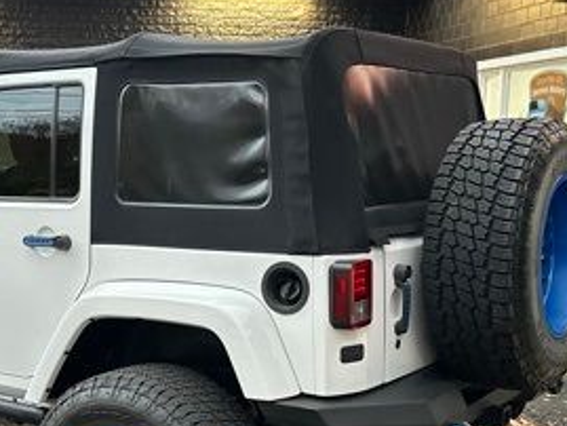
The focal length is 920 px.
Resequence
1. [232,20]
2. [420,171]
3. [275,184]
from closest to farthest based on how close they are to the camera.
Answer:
1. [275,184]
2. [420,171]
3. [232,20]

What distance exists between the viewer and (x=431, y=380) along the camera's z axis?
3.30 metres

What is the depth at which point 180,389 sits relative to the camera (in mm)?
3075

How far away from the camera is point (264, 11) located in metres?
10.8

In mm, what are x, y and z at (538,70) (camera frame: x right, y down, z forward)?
(2250, -1251, 8524)

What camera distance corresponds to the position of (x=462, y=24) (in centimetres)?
970

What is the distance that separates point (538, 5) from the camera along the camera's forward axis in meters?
8.33

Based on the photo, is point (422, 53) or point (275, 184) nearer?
point (275, 184)

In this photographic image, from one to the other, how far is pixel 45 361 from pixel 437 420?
1.48m

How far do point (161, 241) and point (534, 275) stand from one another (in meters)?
1.28

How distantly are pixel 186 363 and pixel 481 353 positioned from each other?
3.65 ft

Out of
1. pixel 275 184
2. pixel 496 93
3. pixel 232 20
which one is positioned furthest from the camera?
pixel 232 20

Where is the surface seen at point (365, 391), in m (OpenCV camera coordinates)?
(0.27, 0.60, 3.08)

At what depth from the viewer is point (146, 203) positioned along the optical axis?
130 inches

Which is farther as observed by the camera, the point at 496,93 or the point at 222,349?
the point at 496,93

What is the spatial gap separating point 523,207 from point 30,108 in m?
1.93

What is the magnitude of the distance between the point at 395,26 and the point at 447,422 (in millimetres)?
8573

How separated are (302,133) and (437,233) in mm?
590

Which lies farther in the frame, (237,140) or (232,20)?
(232,20)

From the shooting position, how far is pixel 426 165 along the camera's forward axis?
3662mm

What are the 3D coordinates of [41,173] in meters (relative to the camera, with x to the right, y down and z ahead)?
(-0.96, -0.16, 3.59)

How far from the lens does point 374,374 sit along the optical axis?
10.2ft

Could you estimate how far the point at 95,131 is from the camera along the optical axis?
3.43 metres
